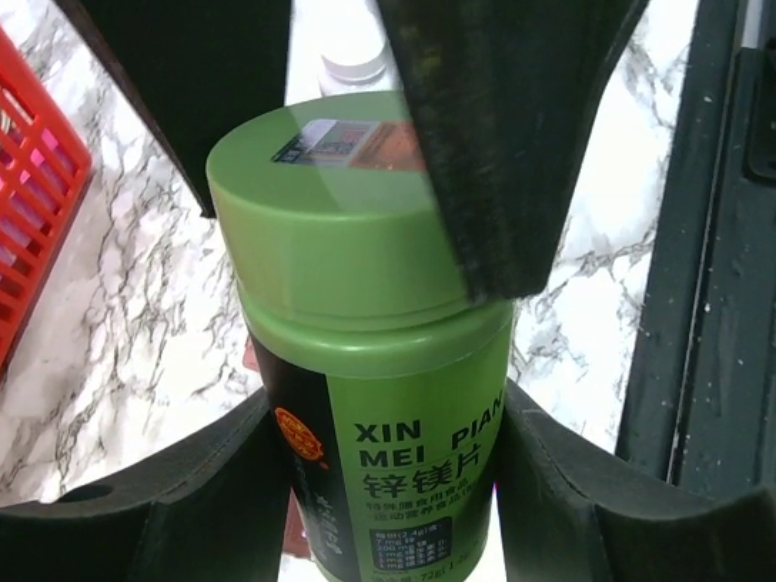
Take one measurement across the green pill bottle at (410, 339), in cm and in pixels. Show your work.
Actual size ~ 4.4 cm
Edge pixels: (264, 381), (511, 311)
Size in pixels = sqrt((511 - 264)**2 + (381 - 311)**2) = 257 px
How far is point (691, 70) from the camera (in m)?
0.399
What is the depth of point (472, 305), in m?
0.085
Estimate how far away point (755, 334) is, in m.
0.336
